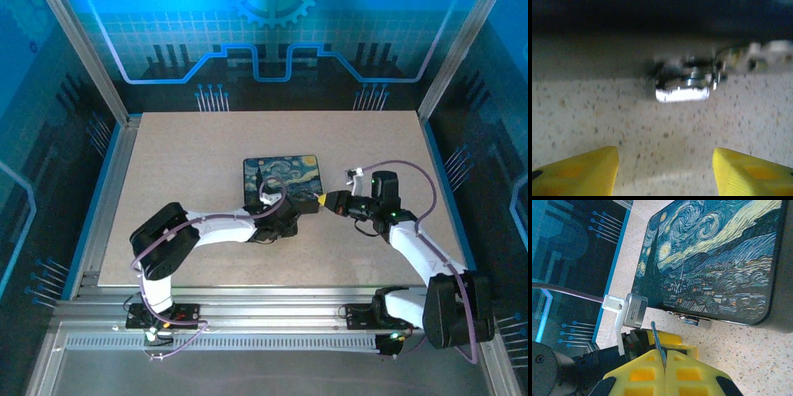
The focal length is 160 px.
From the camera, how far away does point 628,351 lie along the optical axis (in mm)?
201

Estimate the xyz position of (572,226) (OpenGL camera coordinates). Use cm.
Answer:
(-40.1, 32.1, -69.6)

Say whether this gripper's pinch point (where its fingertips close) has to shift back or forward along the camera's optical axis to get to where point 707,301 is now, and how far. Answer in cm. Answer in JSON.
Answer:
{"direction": "forward", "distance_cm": 6.6}

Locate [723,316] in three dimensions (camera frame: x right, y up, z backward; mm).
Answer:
(54, -15, -140)

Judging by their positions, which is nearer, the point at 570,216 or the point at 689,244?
the point at 689,244

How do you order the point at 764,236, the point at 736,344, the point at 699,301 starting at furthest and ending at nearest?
the point at 736,344 → the point at 699,301 → the point at 764,236

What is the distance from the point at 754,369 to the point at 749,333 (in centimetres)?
4.2

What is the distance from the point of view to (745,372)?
0.195 metres

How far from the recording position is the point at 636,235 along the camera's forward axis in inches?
23.78

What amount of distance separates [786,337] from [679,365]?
16.0cm

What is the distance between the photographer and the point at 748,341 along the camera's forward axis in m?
0.201

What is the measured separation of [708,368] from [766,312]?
7.4 centimetres

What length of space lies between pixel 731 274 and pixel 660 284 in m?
0.112

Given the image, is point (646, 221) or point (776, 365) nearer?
point (776, 365)

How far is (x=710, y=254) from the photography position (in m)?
0.169

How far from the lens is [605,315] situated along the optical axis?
68.0 centimetres

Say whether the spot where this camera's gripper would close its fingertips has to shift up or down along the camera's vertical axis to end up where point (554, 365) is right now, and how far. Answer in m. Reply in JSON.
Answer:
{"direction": "down", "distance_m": 0.020}

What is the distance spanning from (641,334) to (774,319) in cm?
18.4

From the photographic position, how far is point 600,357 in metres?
0.204

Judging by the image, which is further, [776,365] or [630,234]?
[630,234]

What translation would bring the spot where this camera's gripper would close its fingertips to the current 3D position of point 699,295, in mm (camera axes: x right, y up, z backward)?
(37, 39, -76)

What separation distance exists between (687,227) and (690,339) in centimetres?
17.7

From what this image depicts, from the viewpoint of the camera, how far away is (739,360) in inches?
8.03

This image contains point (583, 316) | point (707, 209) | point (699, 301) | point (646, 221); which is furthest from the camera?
point (583, 316)

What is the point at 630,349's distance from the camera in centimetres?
20.2

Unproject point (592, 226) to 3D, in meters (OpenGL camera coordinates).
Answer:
(-0.331, 0.341, -0.742)

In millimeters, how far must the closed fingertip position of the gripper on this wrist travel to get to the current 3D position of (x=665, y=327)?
246
